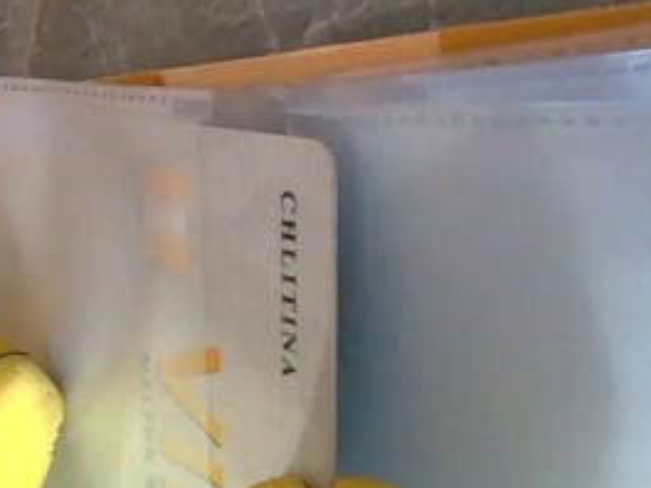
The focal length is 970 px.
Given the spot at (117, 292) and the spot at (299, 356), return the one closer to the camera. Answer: the spot at (299, 356)
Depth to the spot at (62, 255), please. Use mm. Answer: 123 millimeters
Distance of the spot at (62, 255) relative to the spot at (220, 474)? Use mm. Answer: 37 millimeters
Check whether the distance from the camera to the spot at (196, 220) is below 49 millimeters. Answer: no
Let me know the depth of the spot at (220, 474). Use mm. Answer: 105 millimeters
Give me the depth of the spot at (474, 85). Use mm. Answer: 88 millimeters
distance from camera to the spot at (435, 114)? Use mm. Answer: 88 millimeters
